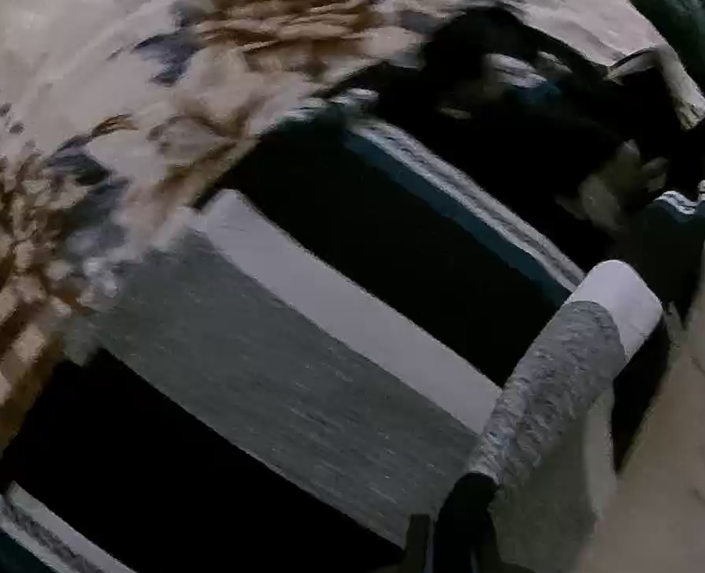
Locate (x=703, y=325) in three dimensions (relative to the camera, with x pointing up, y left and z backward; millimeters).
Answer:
(-17, -289, -324)

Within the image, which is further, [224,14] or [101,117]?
[224,14]

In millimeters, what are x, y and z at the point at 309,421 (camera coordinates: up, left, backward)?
(-62, 21, -218)

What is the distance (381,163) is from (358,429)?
0.522ft

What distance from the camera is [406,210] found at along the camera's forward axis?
0.912 feet

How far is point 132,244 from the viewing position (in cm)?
23.9

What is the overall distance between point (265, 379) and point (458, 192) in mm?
163

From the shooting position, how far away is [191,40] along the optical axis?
0.30 m

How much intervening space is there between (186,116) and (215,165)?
4.6 cm

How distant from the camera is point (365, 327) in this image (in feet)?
0.80

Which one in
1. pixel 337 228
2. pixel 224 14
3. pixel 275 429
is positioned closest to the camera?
pixel 275 429

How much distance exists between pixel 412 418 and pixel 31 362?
0.651 ft

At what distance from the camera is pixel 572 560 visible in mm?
220

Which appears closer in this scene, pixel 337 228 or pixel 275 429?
pixel 275 429

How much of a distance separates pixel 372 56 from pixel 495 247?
17.8 cm

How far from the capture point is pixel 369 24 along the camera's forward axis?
354mm

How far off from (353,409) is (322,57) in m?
0.25

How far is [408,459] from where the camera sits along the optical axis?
219 mm

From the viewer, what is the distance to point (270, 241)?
253mm

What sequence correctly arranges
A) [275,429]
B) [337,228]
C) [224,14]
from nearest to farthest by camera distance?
[275,429] → [337,228] → [224,14]

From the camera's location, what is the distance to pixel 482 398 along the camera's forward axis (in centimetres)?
23.9

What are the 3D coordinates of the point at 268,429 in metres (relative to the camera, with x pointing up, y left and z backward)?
(-0.064, 0.040, -0.213)

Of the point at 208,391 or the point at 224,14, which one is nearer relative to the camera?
the point at 208,391
